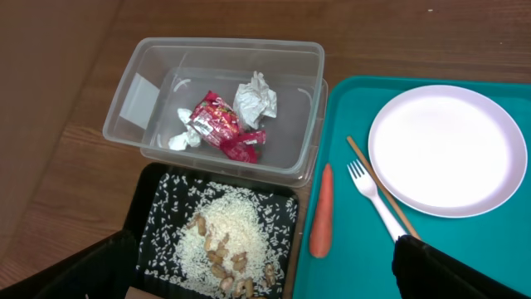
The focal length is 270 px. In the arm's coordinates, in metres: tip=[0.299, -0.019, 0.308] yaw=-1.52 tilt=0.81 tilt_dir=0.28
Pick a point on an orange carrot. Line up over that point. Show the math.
Orange carrot: at (321, 227)
Going straight down, the gripper lands at: (313, 243)
Error right in the image ≈ 0.011 m
Error up in the image ≈ 0.020 m
Image right, in the arm's axes = (cos(yaw), sin(yaw)) = (cos(-1.52), sin(-1.52)) = (0.051, -0.999)
Image up, in the arm's axes = (-sin(yaw), cos(yaw)) = (0.999, 0.051)
Move = error right * image right + error up * image up = 0.011 * (0.051, -0.999) + 0.020 * (0.999, 0.051) = (0.021, -0.010) m
Goal = tip + move = (0.299, -0.019) + (0.021, -0.010) = (0.320, -0.029) m
Distance to move = sqrt(0.021^2 + (-0.010)^2) = 0.023 m
Lined up before moving (within 0.02 m)? 0.023 >= 0.02, so no
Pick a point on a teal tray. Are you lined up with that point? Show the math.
Teal tray: at (485, 240)
Going straight down, the gripper lands at: (313, 243)
Error right in the image ≈ 0.212 m
Error up in the image ≈ 0.005 m
Image right, in the arm's axes = (cos(yaw), sin(yaw)) = (cos(-1.52), sin(-1.52)) = (0.051, -0.999)
Image up, in the arm's axes = (-sin(yaw), cos(yaw)) = (0.999, 0.051)
Move = error right * image right + error up * image up = 0.212 * (0.051, -0.999) + 0.005 * (0.999, 0.051) = (0.016, -0.212) m
Goal = tip + move = (0.299, -0.019) + (0.016, -0.212) = (0.315, -0.231) m
Distance to move = sqrt(0.016^2 + (-0.212)^2) = 0.213 m
Lined up (within 0.02 m)? 0.213 >= 0.02, so no
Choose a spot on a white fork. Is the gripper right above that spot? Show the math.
White fork: at (363, 182)
Going straight down, the gripper lands at: (313, 243)
Error right in the image ≈ 0.073 m
Error up in the image ≈ 0.083 m
Image right, in the arm's axes = (cos(yaw), sin(yaw)) = (cos(-1.52), sin(-1.52)) = (0.051, -0.999)
Image up, in the arm's axes = (-sin(yaw), cos(yaw)) = (0.999, 0.051)
Move = error right * image right + error up * image up = 0.073 * (0.051, -0.999) + 0.083 * (0.999, 0.051) = (0.087, -0.069) m
Goal = tip + move = (0.299, -0.019) + (0.087, -0.069) = (0.386, -0.088) m
Distance to move = sqrt(0.087^2 + (-0.069)^2) = 0.111 m
Lined up (within 0.02 m)? 0.111 >= 0.02, so no
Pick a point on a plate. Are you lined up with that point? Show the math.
Plate: at (449, 150)
Going straight down, the gripper lands at: (313, 243)
Error right in the image ≈ 0.191 m
Error up in the image ≈ 0.122 m
Image right, in the arm's axes = (cos(yaw), sin(yaw)) = (cos(-1.52), sin(-1.52)) = (0.051, -0.999)
Image up, in the arm's axes = (-sin(yaw), cos(yaw)) = (0.999, 0.051)
Move = error right * image right + error up * image up = 0.191 * (0.051, -0.999) + 0.122 * (0.999, 0.051) = (0.132, -0.185) m
Goal = tip + move = (0.299, -0.019) + (0.132, -0.185) = (0.431, -0.204) m
Distance to move = sqrt(0.132^2 + (-0.185)^2) = 0.227 m
Lined up (within 0.02 m)? 0.227 >= 0.02, so no
